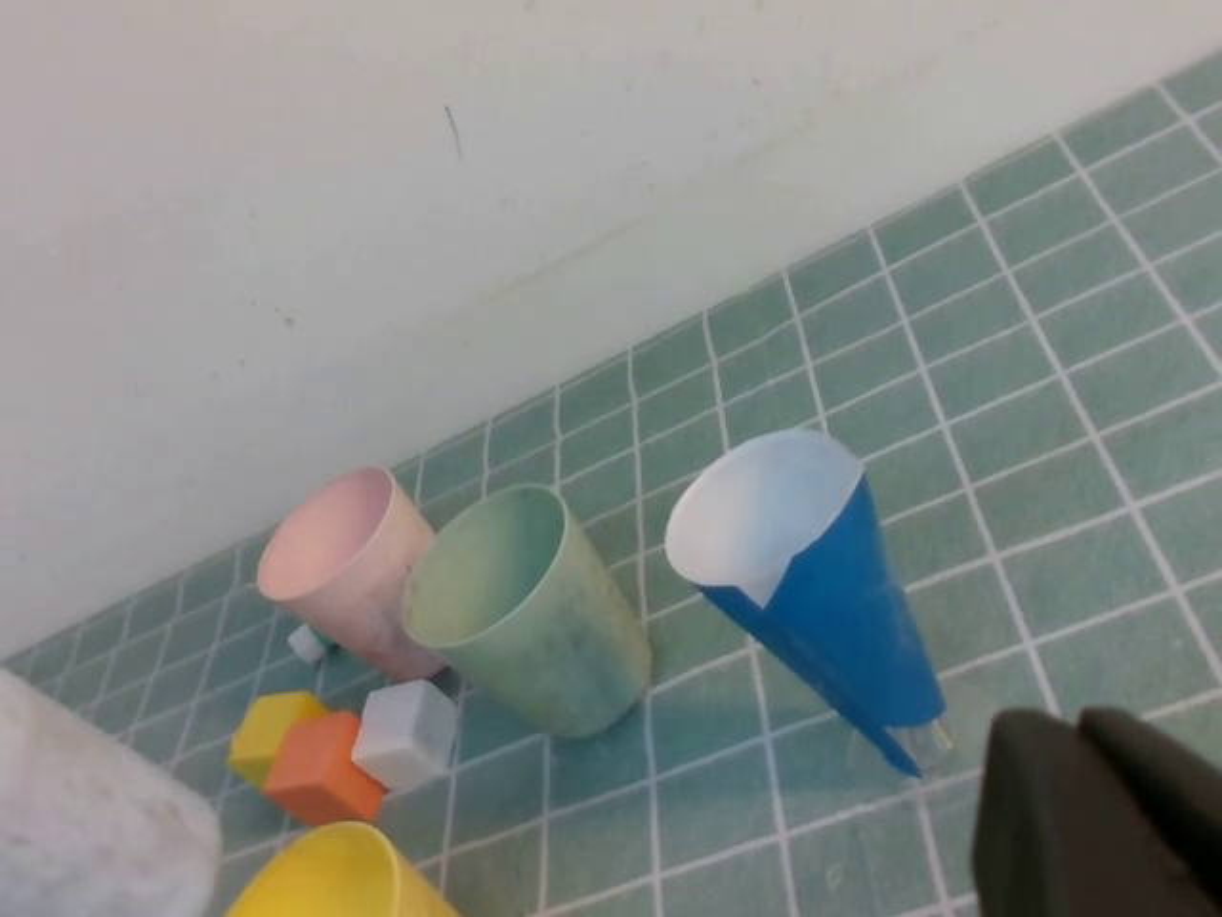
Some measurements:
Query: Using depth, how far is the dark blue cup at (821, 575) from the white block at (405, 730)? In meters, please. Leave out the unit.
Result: 0.249
